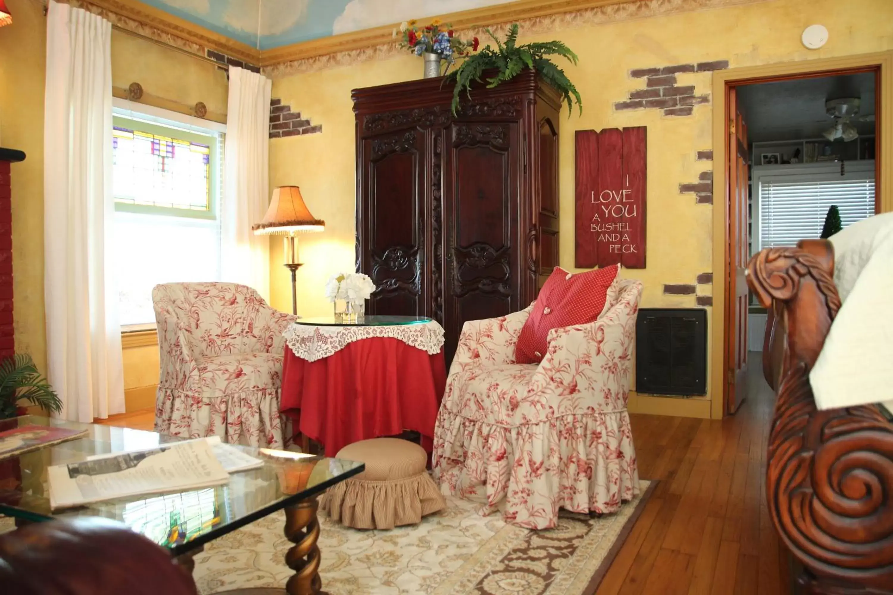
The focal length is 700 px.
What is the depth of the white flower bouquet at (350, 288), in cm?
358.0
